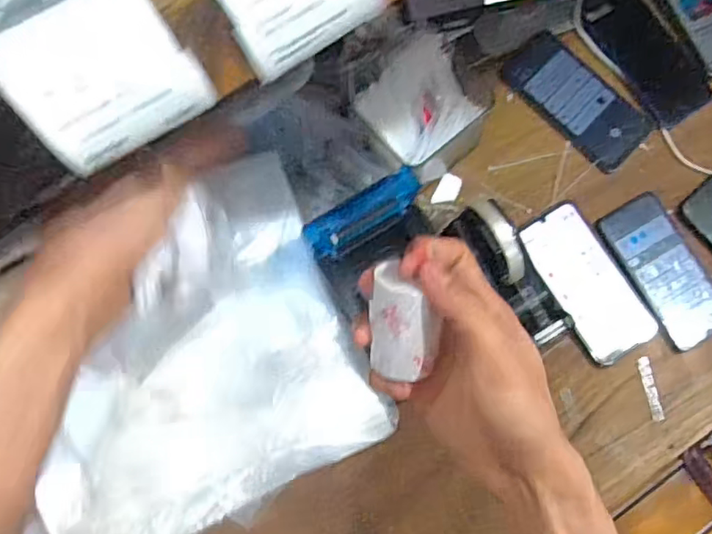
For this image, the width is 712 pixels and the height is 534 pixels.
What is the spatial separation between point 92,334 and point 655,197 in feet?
1.778

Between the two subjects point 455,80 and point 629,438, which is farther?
point 455,80

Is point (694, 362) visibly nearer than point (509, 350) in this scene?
No

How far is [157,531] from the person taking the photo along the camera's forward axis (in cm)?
52.6

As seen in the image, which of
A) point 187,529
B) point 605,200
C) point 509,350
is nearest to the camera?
point 509,350

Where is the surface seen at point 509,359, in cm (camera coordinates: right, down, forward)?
(7.8, 4.7, 28.1)

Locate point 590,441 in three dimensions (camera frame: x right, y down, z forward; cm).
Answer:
(23.7, 17.6, 54.5)

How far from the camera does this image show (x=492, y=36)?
0.626 metres

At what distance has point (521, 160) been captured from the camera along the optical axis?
620 mm

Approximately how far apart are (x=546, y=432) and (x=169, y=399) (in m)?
0.357

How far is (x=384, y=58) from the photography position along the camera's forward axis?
59.2 cm

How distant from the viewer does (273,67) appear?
250 mm

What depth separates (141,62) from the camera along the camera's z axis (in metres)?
0.236

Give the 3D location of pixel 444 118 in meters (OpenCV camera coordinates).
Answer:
(0.093, -0.145, 0.604)

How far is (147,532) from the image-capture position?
20.70 inches

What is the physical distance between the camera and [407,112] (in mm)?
607

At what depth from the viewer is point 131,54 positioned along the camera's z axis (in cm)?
23.5

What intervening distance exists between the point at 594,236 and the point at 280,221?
1.054ft

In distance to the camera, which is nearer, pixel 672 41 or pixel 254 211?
pixel 254 211

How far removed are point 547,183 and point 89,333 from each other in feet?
1.519

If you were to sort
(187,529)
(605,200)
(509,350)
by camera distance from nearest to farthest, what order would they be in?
(509,350) < (187,529) < (605,200)

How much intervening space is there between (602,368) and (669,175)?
22.2 cm

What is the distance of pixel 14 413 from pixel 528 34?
0.588 meters
